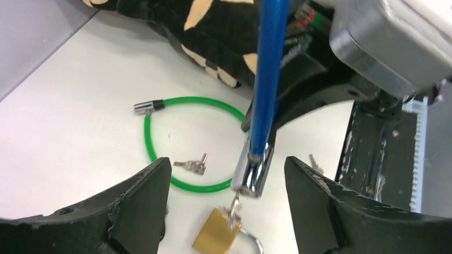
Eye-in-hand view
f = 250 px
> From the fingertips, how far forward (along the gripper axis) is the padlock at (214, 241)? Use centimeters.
2.6
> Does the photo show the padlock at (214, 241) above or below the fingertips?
below
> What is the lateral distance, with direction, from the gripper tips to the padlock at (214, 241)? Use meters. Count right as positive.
-0.023
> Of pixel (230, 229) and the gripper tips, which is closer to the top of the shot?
the gripper tips
